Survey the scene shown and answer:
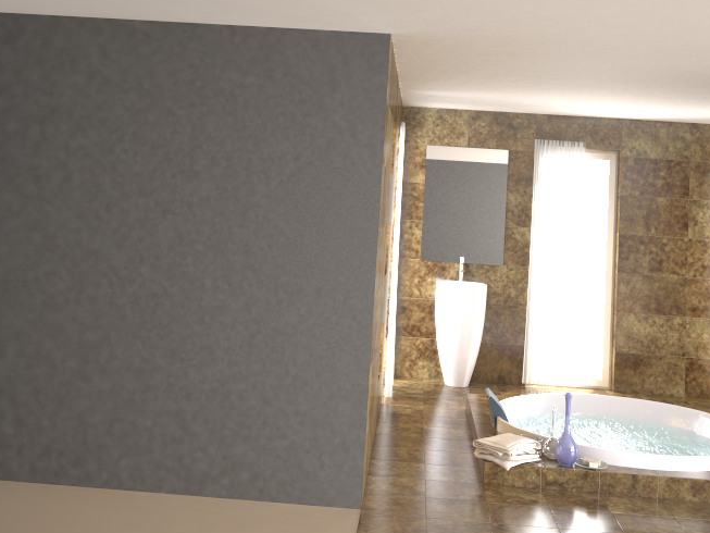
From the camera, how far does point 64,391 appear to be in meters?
5.24

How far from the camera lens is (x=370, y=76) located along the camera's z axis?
503 cm

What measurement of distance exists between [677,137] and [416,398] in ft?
11.2

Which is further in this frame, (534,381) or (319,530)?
(534,381)

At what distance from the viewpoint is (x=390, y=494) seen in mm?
5456

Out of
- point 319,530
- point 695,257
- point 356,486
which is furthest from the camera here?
point 695,257

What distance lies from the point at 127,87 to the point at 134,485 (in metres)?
2.10

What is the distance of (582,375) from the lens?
9.79 meters

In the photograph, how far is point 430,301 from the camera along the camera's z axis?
8912 mm

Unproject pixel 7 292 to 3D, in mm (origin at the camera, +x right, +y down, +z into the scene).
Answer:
(-1878, 125, 5234)

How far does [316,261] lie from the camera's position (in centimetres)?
511

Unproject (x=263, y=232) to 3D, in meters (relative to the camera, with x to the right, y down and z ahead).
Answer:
(-0.49, -0.19, 5.12)

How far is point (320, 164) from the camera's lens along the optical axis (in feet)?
16.7

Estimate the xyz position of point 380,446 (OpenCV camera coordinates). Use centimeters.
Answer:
(17, 114, 645)

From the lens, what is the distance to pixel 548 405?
7400mm

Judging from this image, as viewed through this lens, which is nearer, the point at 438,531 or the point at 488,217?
the point at 438,531

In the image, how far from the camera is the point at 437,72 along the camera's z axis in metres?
6.39

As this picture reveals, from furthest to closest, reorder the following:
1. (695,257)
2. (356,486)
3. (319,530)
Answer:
(695,257) > (356,486) > (319,530)

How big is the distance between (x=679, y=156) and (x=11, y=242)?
19.8 ft

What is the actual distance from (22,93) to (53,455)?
1944mm

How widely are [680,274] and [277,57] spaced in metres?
5.17

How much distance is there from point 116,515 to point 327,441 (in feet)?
3.57

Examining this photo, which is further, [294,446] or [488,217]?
[488,217]
